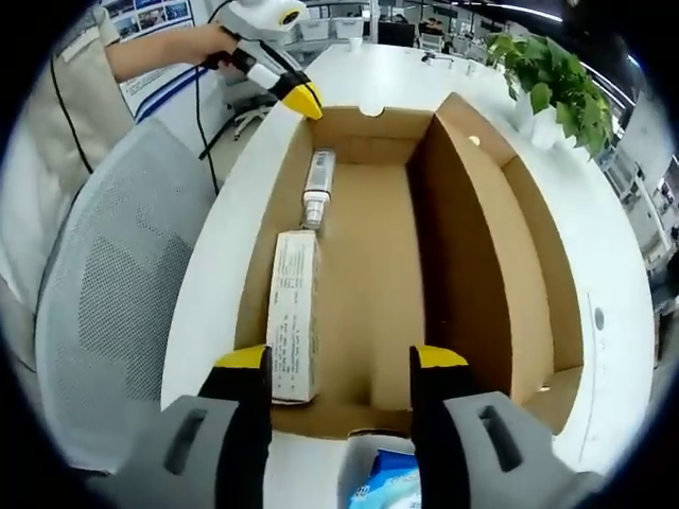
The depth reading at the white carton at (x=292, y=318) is 0.131 metres.
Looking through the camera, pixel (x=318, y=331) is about 0.186 metres away.
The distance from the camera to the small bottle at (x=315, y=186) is 0.232 metres.
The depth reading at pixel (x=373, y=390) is 0.158 metres.
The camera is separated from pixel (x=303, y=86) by 0.192 metres.
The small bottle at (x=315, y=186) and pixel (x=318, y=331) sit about 0.148 metres from each other.
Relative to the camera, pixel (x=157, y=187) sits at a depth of 0.207 metres.
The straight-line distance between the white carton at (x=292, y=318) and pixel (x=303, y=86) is 0.228 metres.
